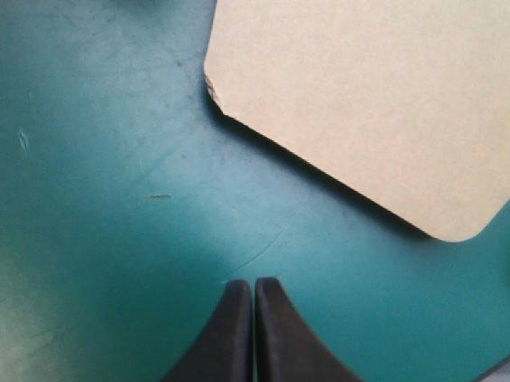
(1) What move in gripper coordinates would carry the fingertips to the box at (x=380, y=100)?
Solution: 53 mm to the right, then 43 mm up, then 84 mm forward.
